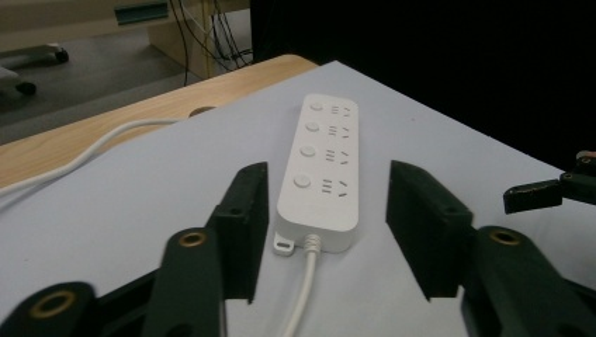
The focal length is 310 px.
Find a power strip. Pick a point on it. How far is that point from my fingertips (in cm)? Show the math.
Where the fingertips would meet: pixel (324, 188), depth ≈ 11.4 cm
Power strip: pixel (319, 169), depth ≈ 28.2 cm
Ahead = object depth − fingertip depth = 28.2 − 11.4 = 16.8 cm
Right of the fingertips ≈ 1.0 cm
Down from the fingertips ≈ -0.7 cm
Distance = √(ahead² + right² + down²) = √(16.8² + 1.0² + (-0.7)²) = 16.8 cm
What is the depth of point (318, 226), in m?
0.23
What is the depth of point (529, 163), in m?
0.37
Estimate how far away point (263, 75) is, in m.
0.50
